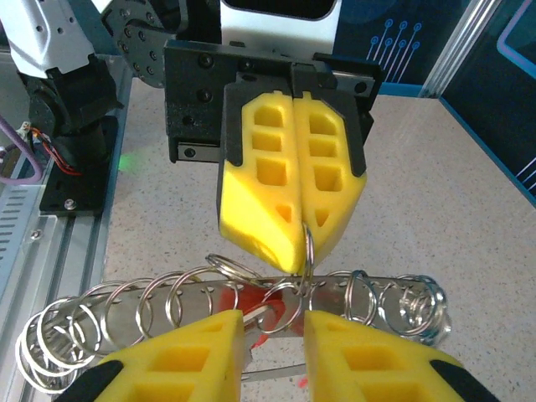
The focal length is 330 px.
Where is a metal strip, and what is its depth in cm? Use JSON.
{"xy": [475, 18], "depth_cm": 72.5}
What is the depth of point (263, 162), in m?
0.111
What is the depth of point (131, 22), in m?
0.220
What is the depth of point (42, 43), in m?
0.311
